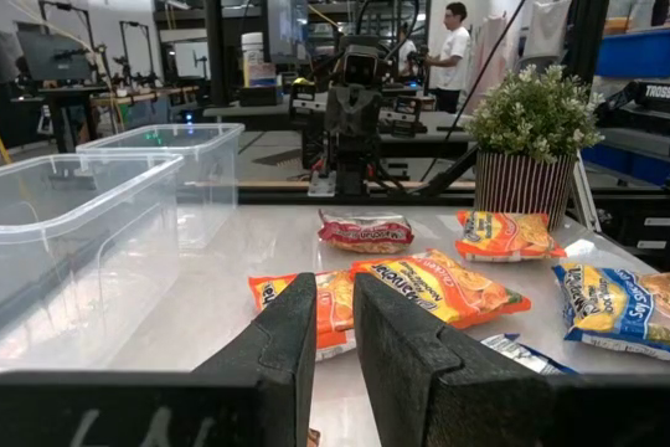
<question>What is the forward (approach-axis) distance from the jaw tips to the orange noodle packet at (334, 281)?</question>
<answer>0.265 m forward.</answer>
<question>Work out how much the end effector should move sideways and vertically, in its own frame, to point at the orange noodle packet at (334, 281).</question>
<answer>0.024 m right, then 0.133 m down.</answer>
